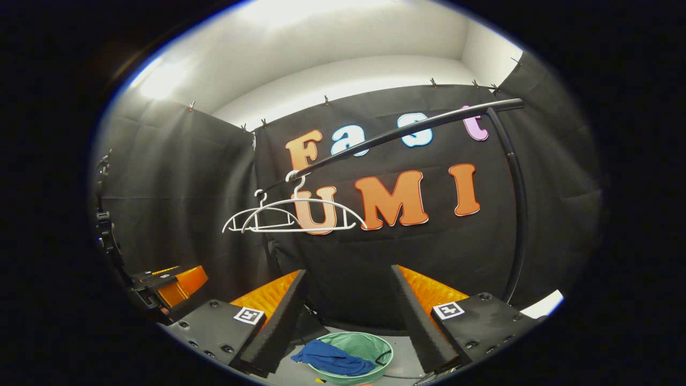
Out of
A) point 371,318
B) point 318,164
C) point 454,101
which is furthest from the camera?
point 371,318

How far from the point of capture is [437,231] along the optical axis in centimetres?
81.0

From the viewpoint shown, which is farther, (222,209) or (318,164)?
(222,209)

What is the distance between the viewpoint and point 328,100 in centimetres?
106.7

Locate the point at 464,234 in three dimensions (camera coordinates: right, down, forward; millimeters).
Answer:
(651, 228, 753)

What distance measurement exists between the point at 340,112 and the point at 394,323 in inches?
65.43

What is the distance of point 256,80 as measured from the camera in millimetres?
1482

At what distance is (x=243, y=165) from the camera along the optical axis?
110.7cm

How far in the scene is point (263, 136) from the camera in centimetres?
121.4

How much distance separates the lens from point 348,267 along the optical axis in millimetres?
990

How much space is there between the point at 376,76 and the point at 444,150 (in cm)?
115.2

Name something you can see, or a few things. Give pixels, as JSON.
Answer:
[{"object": "green hamper", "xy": [378, 343]}]

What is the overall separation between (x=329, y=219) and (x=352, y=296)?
618 mm

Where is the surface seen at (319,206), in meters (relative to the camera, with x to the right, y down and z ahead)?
(-0.158, 0.069, 1.067)

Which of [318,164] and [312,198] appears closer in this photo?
[318,164]

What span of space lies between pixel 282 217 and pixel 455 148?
4.058ft

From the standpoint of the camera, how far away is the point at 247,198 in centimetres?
109.0

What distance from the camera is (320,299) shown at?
107.3 cm
